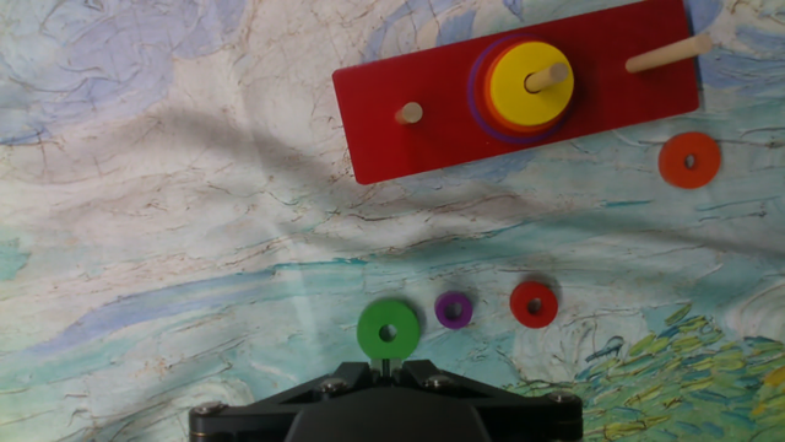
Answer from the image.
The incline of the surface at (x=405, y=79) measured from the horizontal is 1°.
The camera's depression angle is 83°.
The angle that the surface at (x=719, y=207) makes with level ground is 0°.
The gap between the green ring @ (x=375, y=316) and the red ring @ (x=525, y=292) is 50 millimeters.
